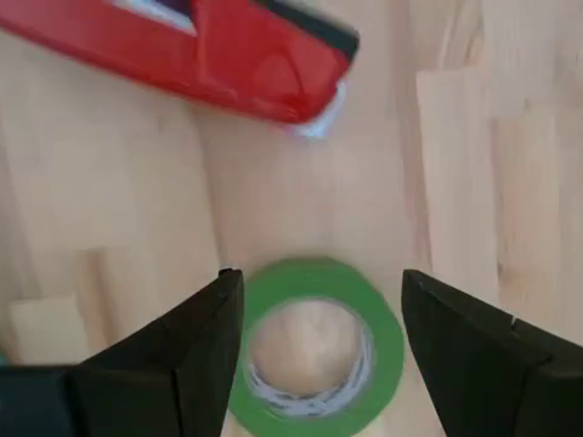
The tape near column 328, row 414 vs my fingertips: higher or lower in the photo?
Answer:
Lower
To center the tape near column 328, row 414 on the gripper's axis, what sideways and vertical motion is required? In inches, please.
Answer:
0.5 inches right; 5.2 inches down
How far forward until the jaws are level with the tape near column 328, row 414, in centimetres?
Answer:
Approximately 8.5 centimetres
